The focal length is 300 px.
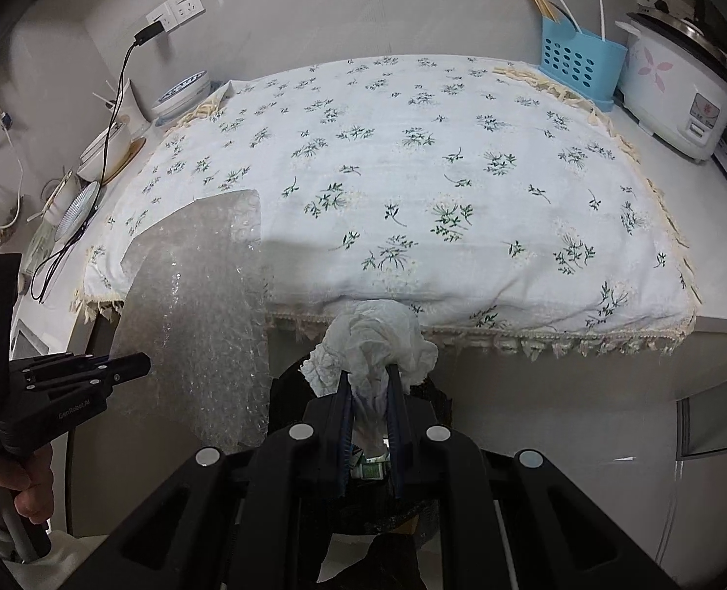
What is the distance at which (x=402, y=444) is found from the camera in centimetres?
7.1

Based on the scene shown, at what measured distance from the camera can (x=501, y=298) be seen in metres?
0.21

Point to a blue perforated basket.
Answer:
(577, 62)

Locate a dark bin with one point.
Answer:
(428,514)

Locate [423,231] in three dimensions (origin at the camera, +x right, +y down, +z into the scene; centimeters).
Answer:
(5.0, -5.3, 24.6)

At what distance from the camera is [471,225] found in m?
0.24

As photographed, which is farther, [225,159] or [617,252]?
[225,159]

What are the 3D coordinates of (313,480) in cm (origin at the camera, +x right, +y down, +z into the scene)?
(-1.2, 4.4, 6.2)

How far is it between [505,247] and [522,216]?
0.141ft

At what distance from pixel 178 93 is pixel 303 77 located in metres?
0.27

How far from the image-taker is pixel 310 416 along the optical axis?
8.6cm

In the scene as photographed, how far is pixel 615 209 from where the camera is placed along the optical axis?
0.22 meters

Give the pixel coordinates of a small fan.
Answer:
(76, 209)

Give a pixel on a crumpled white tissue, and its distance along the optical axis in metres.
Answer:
[375,339], 0.124 metres

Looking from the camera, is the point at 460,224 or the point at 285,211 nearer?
the point at 460,224

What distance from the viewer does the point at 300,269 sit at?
0.821ft

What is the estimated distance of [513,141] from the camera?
0.29m

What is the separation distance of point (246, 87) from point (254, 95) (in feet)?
0.31

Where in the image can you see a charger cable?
[115,109]

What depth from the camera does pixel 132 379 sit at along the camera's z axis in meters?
0.18

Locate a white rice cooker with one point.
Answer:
[683,95]

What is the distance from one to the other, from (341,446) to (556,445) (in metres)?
1.06

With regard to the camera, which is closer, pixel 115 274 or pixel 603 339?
pixel 603 339
